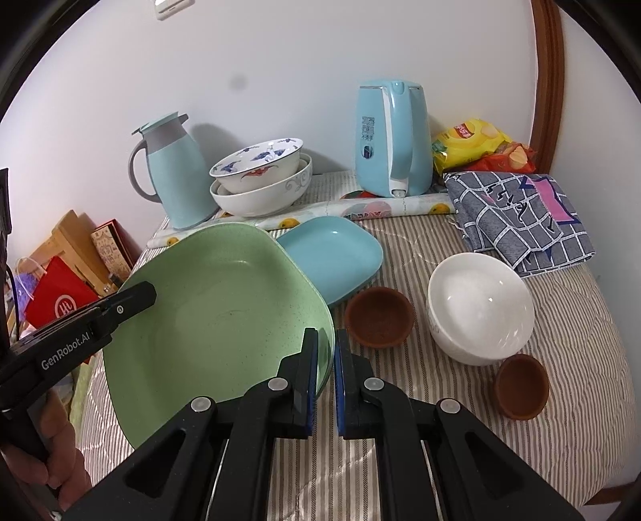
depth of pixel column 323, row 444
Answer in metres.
0.193
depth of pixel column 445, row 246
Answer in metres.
0.328
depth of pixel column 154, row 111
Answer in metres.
0.374
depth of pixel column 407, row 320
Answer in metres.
0.238
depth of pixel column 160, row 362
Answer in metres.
0.139
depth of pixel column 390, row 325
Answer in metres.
0.251
